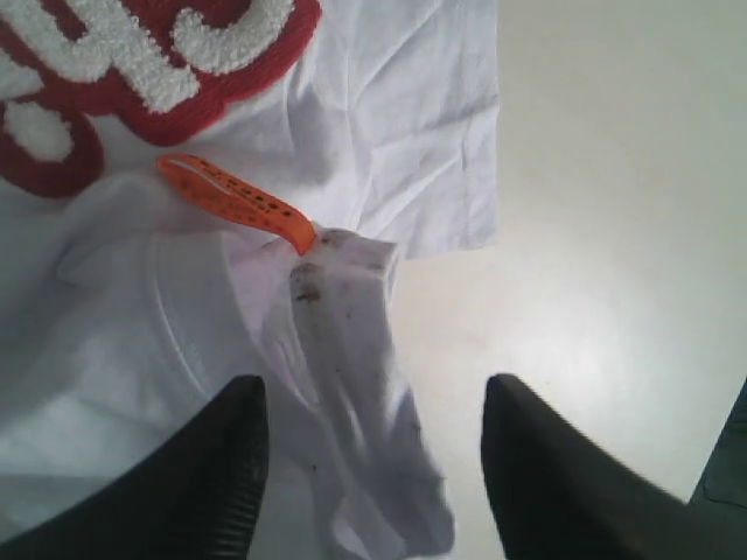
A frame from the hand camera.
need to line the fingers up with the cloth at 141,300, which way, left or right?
From what I can see, left.

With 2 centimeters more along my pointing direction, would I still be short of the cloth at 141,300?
Yes.

